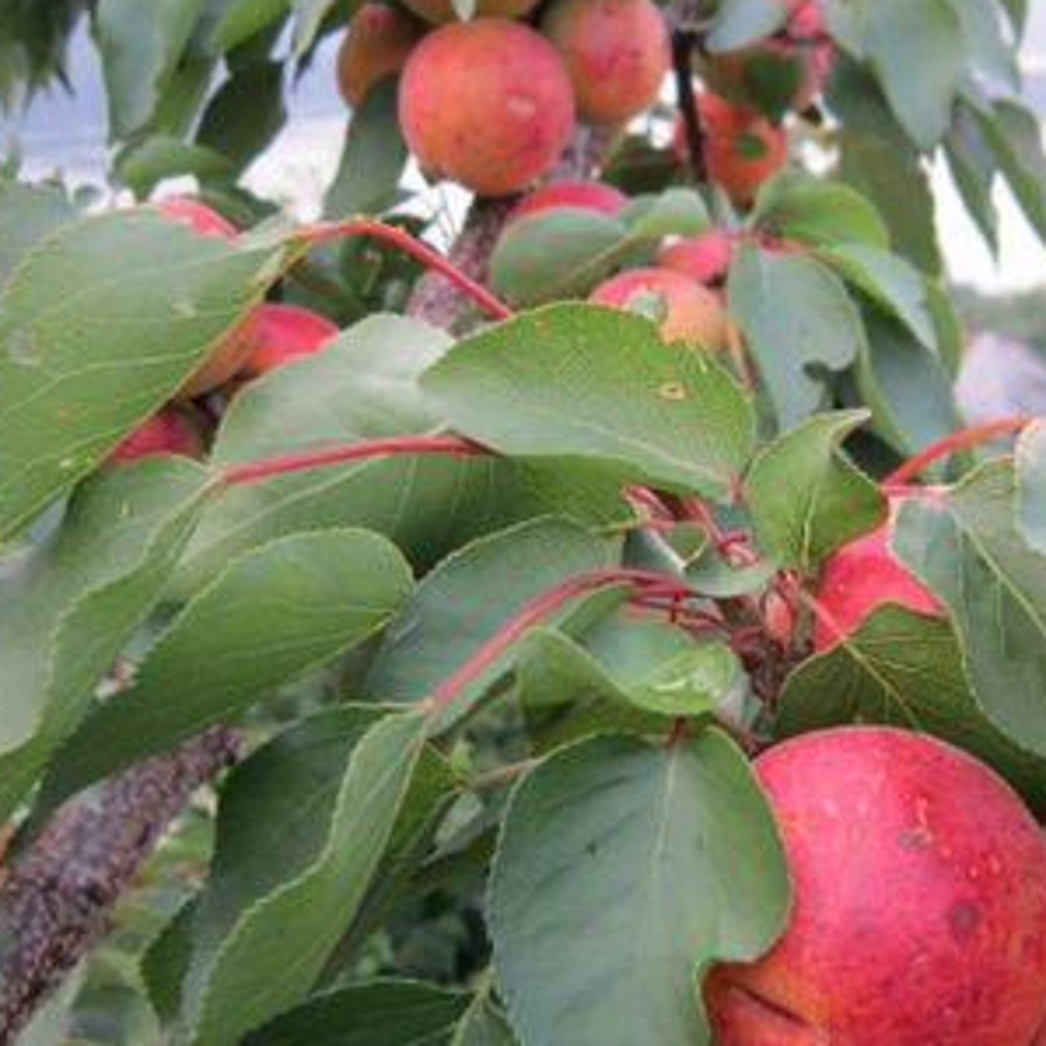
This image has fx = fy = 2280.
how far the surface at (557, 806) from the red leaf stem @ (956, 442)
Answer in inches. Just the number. 2.5
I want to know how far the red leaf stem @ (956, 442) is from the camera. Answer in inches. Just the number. 10.4
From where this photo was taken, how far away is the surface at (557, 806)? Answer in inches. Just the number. 9.7
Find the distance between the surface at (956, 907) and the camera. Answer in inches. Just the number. 9.7
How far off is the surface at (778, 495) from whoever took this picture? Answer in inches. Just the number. 10.3
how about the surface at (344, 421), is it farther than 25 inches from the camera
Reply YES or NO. NO
